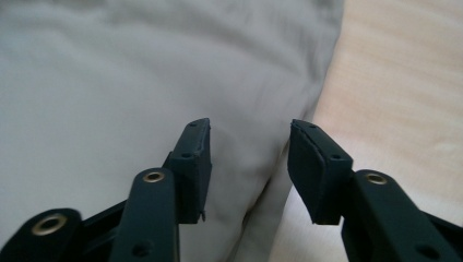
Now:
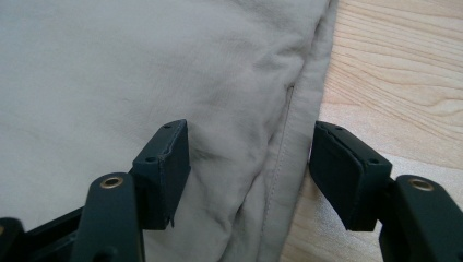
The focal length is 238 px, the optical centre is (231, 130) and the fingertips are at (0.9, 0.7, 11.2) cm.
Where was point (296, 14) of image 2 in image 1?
[310, 54]
